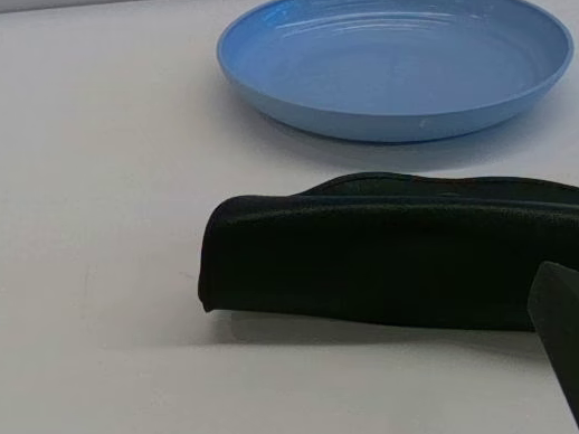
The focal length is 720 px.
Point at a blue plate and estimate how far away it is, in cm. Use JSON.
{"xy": [390, 59], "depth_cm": 45.1}
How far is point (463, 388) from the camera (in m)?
0.254
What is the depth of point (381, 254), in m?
0.260
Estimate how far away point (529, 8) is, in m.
0.436
